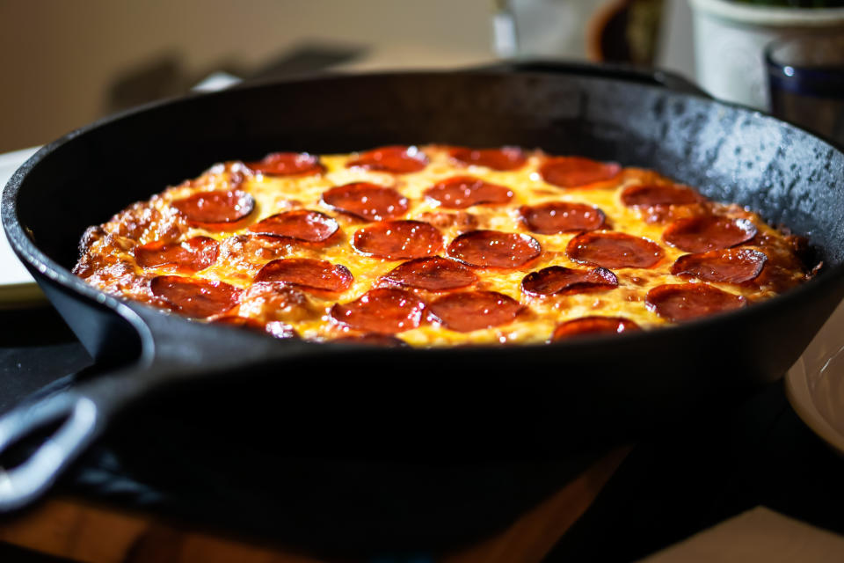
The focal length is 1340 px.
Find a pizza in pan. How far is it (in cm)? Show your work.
Pixel: (438, 245)
Edges: (84, 245), (796, 251)
Span in the image = sqrt((796 - 84)^2 + (251 - 245)^2) = 712 px
True span ≈ 25.7 cm
Depth = focal length * true span / span in the image = 1340 * 25.7 / 712 = 48.4 cm
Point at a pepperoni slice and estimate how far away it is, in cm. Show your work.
Pixel: (307, 274)
Edges: (261, 269), (352, 278)
Span in the image = sqrt((352 - 261)^2 + (278 - 269)^2) = 91 px
True span ≈ 3.2 cm
Depth = focal length * true span / span in the image = 1340 * 3.2 / 91 = 47.1 cm
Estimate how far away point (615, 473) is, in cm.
39.4
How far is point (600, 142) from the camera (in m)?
0.570
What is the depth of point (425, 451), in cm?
36.9
